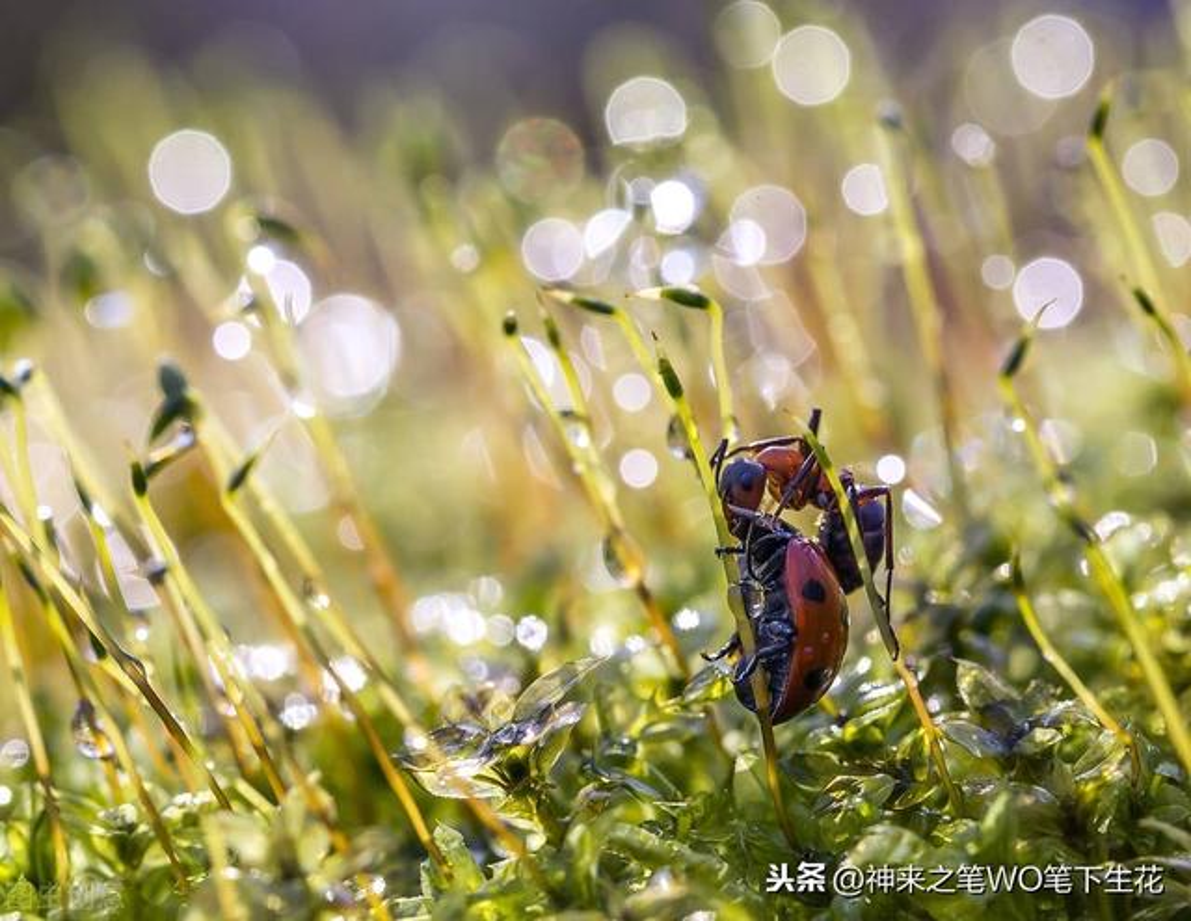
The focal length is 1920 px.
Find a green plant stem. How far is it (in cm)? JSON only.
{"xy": [721, 525], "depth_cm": 6.8}
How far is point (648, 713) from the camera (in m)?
0.078
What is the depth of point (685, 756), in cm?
7.8
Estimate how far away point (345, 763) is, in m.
0.084
